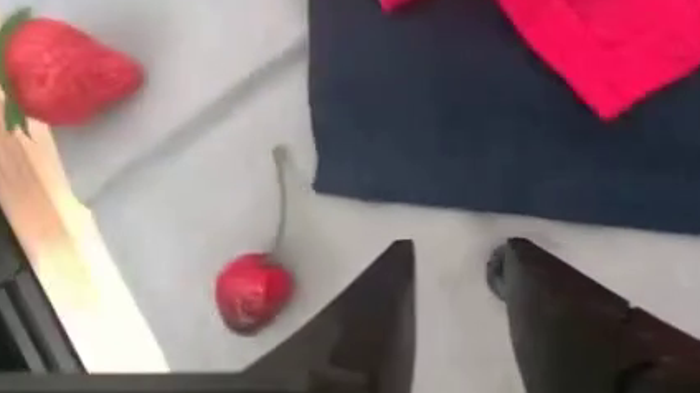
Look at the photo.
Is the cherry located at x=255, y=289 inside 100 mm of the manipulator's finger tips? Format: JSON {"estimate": true}
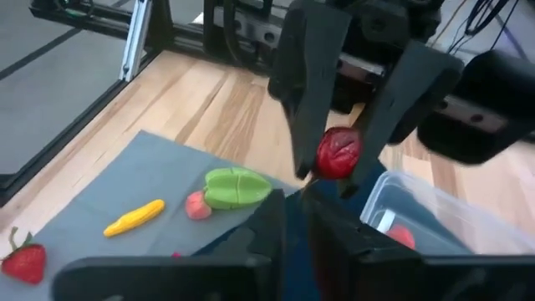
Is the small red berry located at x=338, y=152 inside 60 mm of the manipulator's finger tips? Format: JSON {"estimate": true}
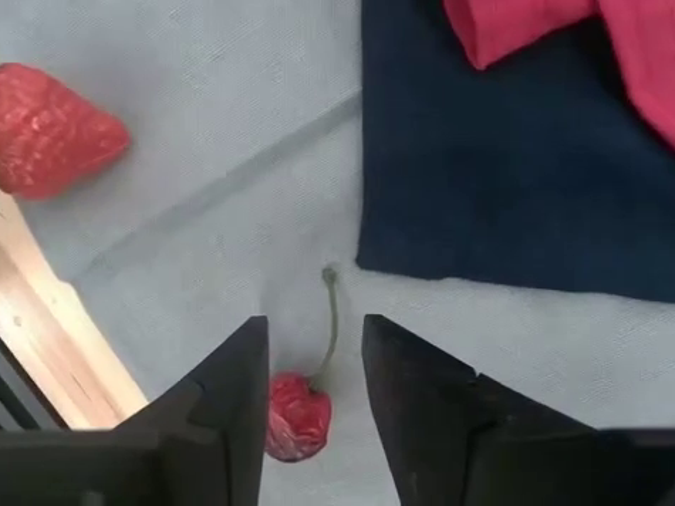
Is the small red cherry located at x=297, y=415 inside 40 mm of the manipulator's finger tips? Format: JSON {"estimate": true}
